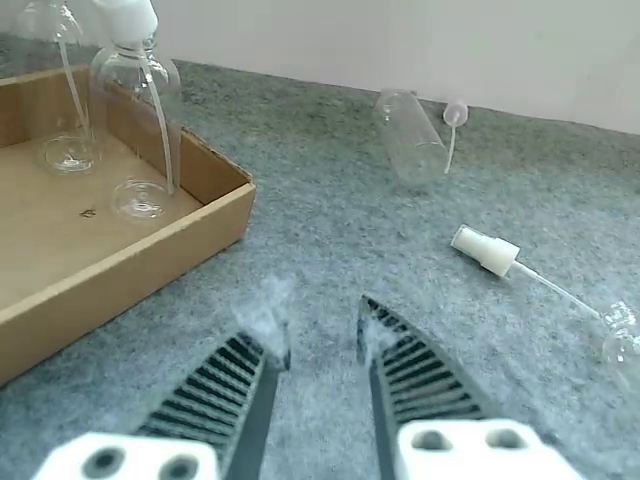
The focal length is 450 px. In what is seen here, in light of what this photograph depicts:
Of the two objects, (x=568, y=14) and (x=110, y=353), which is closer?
(x=110, y=353)

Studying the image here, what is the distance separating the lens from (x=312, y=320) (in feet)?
0.794

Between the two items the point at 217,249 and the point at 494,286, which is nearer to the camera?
the point at 217,249

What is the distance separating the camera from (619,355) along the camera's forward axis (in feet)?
0.870

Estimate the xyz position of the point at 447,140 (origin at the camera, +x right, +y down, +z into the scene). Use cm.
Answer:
(11.3, -8.7, 39.8)

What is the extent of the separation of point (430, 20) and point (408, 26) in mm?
21

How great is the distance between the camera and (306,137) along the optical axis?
0.358 metres

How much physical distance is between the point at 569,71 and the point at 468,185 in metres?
0.232

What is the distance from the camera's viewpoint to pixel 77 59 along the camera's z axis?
0.779 ft

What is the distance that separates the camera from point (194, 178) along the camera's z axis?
285 mm

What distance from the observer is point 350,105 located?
40.6cm

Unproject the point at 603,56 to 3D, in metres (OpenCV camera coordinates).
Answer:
(0.295, -0.189, 0.468)

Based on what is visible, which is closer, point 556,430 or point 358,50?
point 556,430

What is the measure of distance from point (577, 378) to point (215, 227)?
0.213m

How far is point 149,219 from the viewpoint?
26.6cm

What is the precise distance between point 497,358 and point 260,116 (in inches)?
9.84

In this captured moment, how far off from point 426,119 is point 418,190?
0.347 ft

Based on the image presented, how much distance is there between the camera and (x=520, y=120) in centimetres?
45.0

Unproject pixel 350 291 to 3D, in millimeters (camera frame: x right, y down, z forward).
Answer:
(18, 30, 260)

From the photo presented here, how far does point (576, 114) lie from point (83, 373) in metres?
0.548

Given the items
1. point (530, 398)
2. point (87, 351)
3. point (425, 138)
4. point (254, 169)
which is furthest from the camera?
point (425, 138)

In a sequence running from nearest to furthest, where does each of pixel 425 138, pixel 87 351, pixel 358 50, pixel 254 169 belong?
pixel 87 351, pixel 254 169, pixel 425 138, pixel 358 50

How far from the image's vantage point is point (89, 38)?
23.2 centimetres
